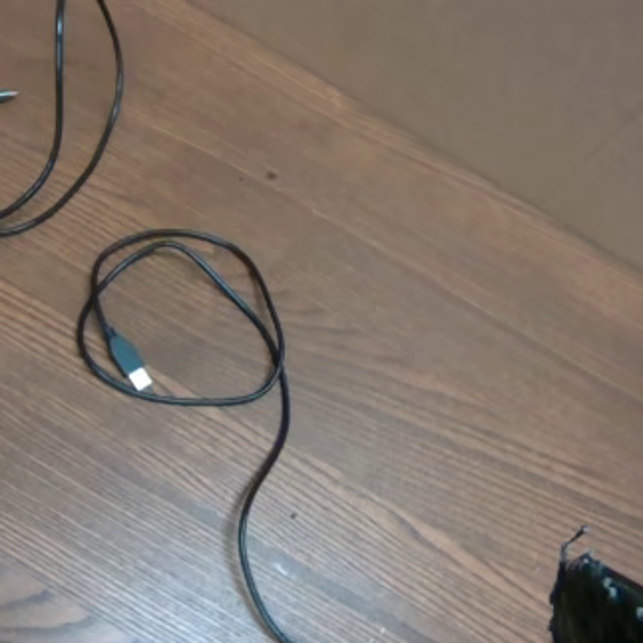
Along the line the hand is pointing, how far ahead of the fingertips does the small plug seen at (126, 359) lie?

33.7 cm.

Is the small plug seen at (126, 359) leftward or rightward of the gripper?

Left.

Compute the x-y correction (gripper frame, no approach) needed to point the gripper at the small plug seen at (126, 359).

8.7 cm left / 12.8 cm down.

